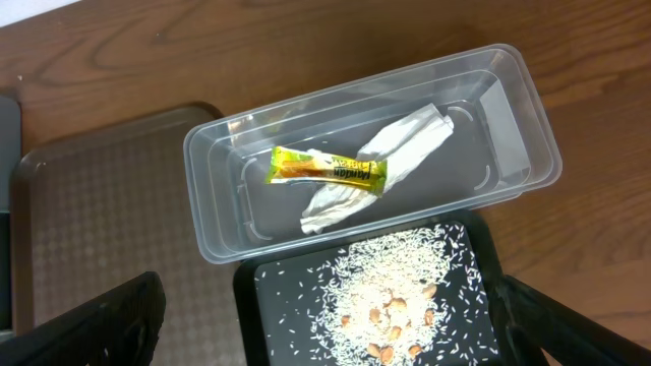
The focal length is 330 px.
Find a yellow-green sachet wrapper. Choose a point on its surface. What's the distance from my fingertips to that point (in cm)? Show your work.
Where the fingertips would meet: at (321, 302), depth ≈ 9.5 cm
Yellow-green sachet wrapper: at (315, 166), depth ≈ 36.7 cm
Ahead = object depth - fingertip depth = 36.7 - 9.5 = 27.2 cm
Right of the fingertips ≈ -0.7 cm
Down from the fingertips ≈ -5.2 cm
Straight-line distance = √(ahead² + right² + down²) = √(27.2² + (-0.7)² + (-5.2)²) = 27.7 cm
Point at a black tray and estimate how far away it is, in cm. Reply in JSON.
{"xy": [265, 306], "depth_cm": 37.7}
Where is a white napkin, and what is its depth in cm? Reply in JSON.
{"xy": [408, 140], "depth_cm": 36.4}
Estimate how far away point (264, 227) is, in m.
0.390
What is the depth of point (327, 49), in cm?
42.2
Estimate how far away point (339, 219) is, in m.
0.361
